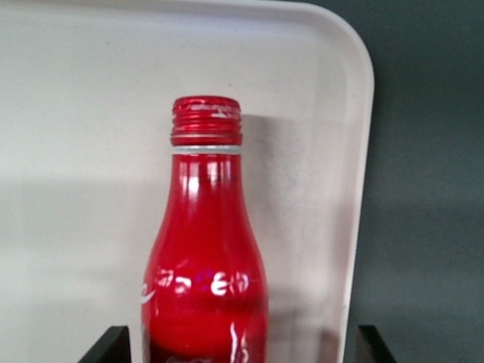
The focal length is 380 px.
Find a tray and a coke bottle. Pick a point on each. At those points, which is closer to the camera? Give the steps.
Tray: pixel (60, 111), depth: about 18.6 cm
Coke bottle: pixel (204, 290), depth: about 13.6 cm
Compare the depths: 13.6 < 18.6
Closer to the camera: coke bottle
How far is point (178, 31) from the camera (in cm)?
18.2
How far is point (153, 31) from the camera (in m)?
0.183
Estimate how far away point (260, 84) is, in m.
0.184
